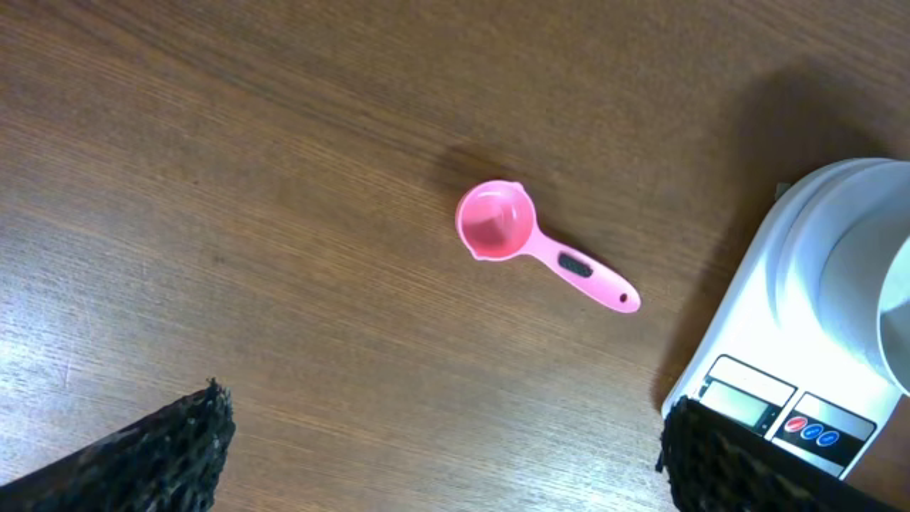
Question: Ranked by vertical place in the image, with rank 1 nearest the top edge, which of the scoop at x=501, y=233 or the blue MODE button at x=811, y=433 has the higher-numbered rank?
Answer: The blue MODE button

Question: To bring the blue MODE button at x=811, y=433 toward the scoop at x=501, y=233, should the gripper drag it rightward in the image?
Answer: No

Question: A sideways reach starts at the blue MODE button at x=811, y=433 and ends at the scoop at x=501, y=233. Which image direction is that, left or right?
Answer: Left

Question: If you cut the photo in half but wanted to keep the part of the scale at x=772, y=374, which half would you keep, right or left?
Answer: Right

